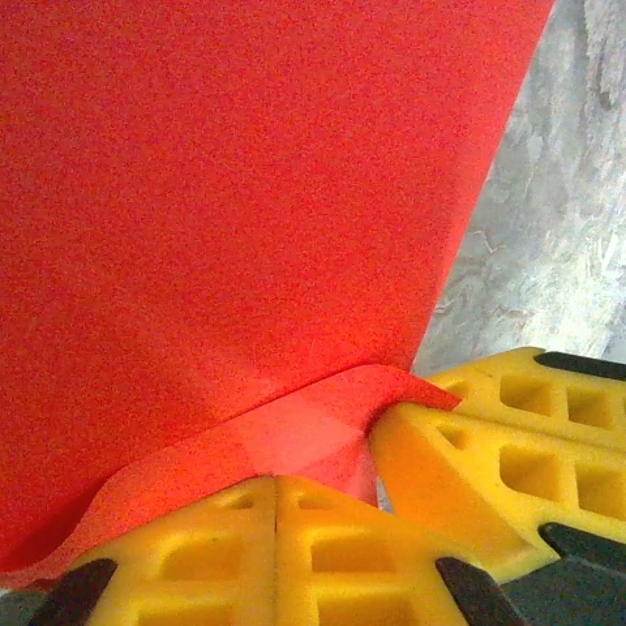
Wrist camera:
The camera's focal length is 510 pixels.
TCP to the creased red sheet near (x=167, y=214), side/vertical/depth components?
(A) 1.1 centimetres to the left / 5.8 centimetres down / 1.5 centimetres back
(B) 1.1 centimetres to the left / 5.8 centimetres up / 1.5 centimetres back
B
